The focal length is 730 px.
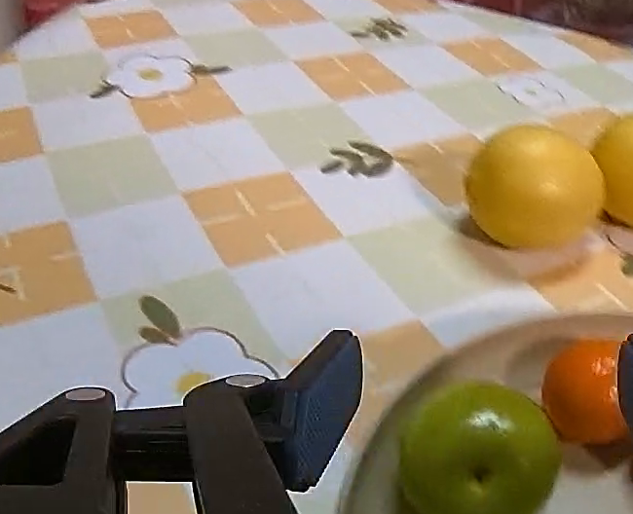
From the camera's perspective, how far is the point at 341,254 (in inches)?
12.24

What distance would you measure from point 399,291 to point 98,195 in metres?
0.15

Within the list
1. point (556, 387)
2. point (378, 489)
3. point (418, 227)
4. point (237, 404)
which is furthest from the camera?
point (418, 227)

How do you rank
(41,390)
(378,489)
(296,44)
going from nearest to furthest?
(378,489), (41,390), (296,44)

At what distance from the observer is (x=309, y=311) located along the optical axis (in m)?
0.28

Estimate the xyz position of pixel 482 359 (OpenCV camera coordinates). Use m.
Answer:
(0.054, 0.034, 0.235)

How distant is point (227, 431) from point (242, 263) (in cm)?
21.1

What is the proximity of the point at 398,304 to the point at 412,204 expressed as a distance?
0.07m

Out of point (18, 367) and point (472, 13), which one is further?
point (472, 13)

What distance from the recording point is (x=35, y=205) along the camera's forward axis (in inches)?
12.56

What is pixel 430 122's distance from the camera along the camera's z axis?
0.40m

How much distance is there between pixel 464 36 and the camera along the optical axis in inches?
19.78

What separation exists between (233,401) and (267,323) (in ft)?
0.57

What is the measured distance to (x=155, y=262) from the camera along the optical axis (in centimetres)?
30.0

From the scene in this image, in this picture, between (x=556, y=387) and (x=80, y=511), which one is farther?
(x=556, y=387)

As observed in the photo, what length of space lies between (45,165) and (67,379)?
0.14 meters

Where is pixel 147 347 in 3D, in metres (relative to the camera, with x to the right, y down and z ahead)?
(-0.063, 0.034, 0.265)

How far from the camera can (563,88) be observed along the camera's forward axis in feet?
1.48

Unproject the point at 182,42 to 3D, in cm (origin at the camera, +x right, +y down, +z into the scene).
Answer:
(-9.1, -13.5, 45.6)

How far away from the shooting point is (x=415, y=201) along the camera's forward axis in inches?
13.54

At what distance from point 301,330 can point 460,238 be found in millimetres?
91

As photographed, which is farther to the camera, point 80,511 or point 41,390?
point 41,390

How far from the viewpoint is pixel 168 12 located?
49.3 cm
